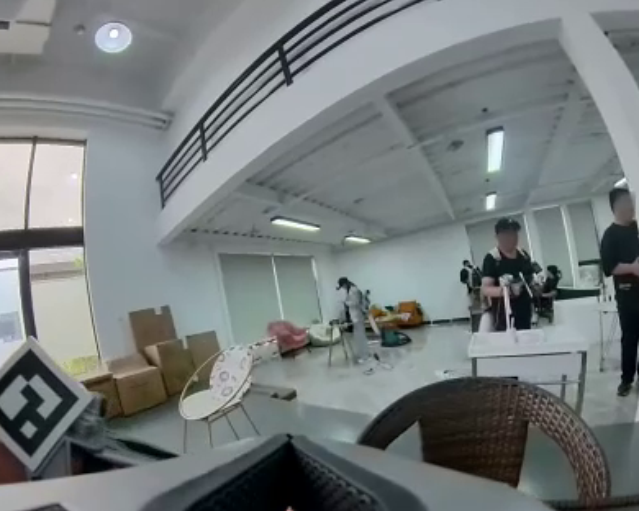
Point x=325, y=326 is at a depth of 560 cm.
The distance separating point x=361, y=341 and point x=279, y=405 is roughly 204 cm.
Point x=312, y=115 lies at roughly 179 cm from the camera.
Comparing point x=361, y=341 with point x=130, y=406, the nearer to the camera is point x=130, y=406.
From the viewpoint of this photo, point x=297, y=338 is 492 cm away.
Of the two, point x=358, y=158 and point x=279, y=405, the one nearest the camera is point x=279, y=405.
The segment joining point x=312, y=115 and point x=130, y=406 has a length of 314 cm.
